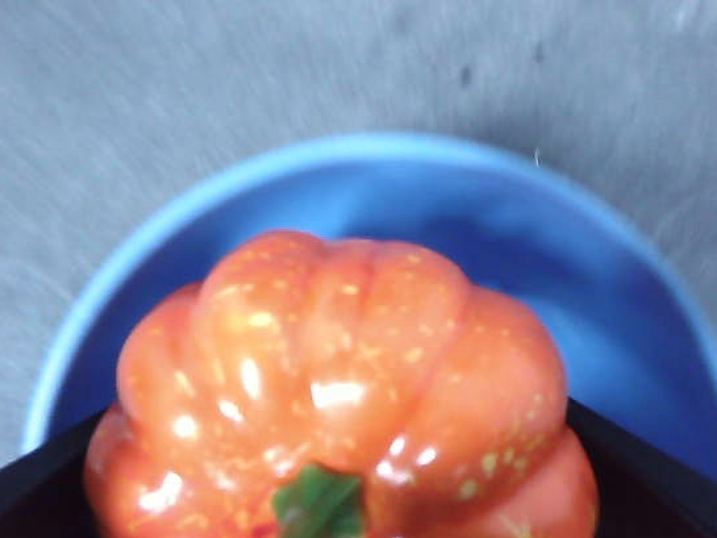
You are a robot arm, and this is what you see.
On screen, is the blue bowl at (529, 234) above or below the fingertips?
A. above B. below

A. above

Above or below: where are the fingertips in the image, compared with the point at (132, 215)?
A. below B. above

A. below

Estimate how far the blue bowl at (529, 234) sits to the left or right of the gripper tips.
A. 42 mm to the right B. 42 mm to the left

A. 42 mm to the right

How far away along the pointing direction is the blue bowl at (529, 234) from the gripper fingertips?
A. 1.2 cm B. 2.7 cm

B. 2.7 cm

